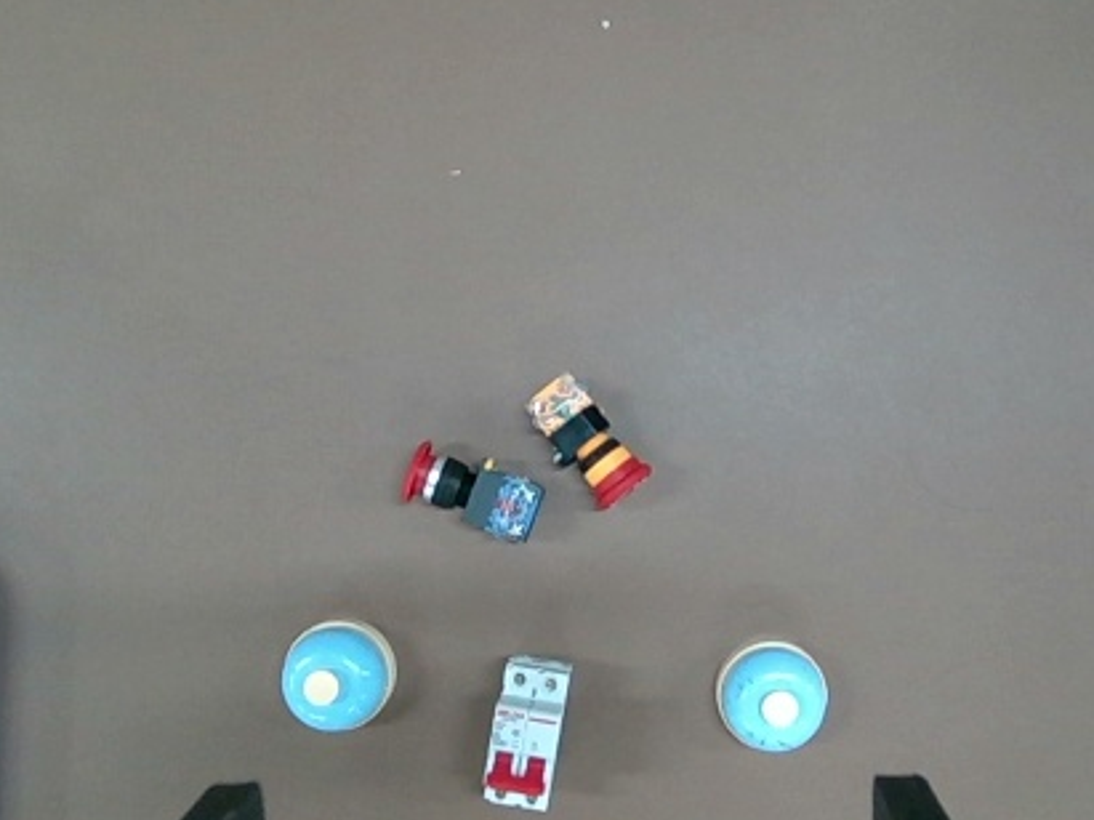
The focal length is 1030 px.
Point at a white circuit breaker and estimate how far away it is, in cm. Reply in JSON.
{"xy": [520, 762], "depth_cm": 54.6}
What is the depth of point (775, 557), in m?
0.616
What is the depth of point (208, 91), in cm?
62.3
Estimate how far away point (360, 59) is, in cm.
62.3
